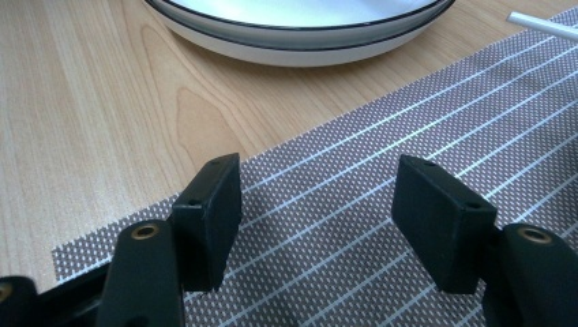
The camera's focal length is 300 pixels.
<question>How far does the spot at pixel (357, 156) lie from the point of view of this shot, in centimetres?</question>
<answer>12.7 cm</answer>
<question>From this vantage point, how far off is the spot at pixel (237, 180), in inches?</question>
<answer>3.6 in</answer>
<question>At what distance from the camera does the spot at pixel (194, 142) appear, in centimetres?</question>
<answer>12.8 cm</answer>
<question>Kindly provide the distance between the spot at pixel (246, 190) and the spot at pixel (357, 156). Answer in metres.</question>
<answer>0.050 m</answer>
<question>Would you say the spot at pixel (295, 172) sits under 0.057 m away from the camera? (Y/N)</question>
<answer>N</answer>
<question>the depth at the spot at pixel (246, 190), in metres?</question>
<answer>0.117 m</answer>
